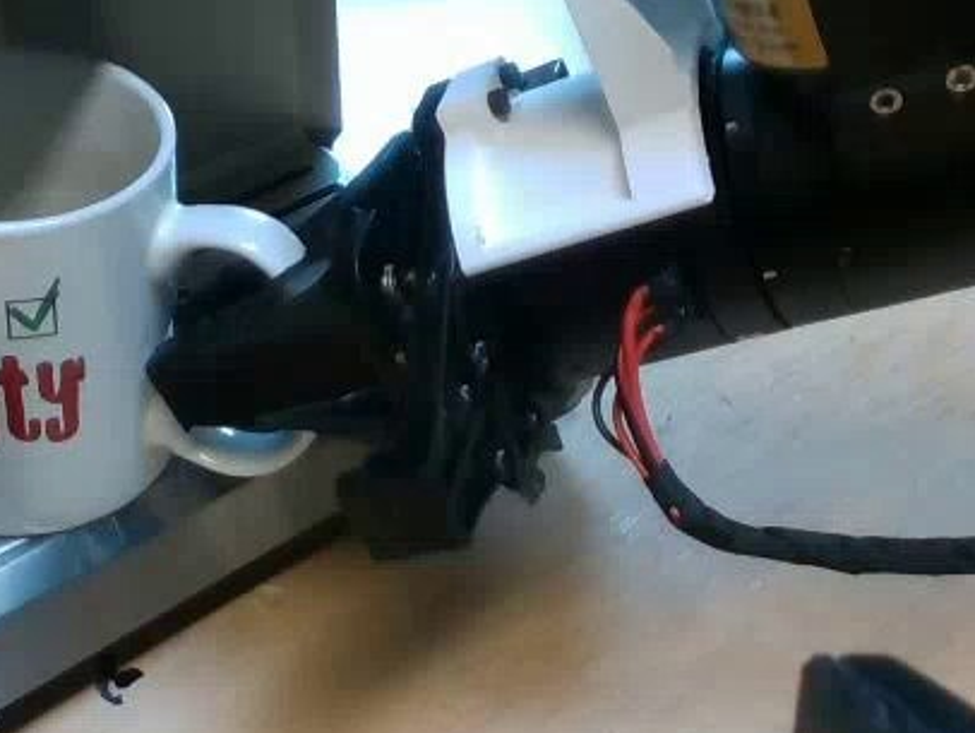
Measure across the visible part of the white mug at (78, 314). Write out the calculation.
Actual size ≈ 11.5 cm
Endpoints: (39, 52), (109, 513)
Apparent size = √((109 − 39)² + (513 − 52)²) = 466 px
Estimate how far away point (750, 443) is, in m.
0.50
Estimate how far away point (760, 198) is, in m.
0.27
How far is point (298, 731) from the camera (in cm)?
39.6
